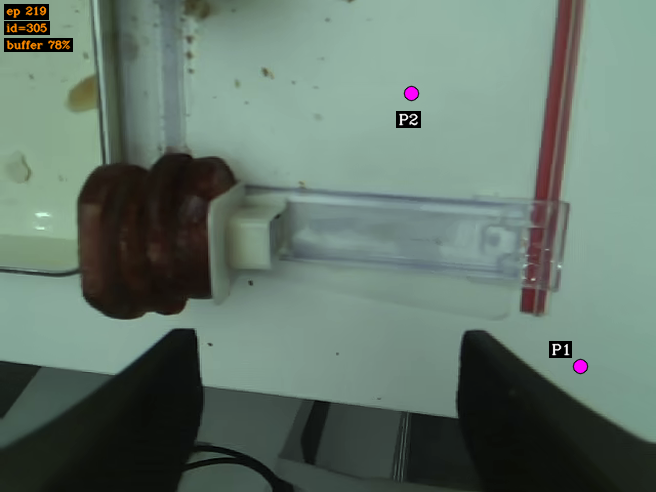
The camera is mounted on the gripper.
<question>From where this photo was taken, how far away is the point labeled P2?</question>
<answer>Around 0.210 meters.</answer>
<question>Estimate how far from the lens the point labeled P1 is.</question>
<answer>Around 0.226 meters.</answer>
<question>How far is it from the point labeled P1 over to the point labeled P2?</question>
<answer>Around 0.143 meters.</answer>
